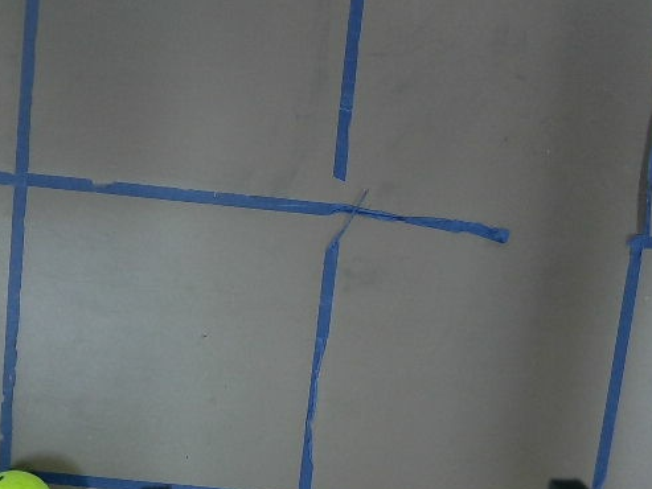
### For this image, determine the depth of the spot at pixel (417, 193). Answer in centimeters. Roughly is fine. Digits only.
48

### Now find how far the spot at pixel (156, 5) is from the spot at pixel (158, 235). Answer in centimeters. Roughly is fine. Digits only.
17

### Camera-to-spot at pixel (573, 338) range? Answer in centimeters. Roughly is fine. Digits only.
49

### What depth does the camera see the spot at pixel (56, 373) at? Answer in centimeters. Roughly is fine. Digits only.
48

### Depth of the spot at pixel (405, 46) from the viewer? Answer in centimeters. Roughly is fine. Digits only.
47

